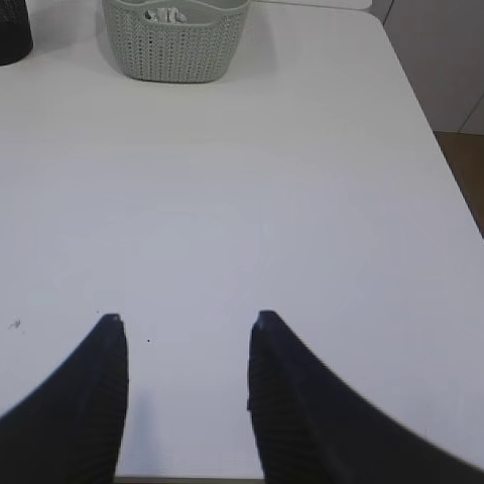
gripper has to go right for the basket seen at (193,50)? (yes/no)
Yes.
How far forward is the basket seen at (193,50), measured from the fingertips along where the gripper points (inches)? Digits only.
17
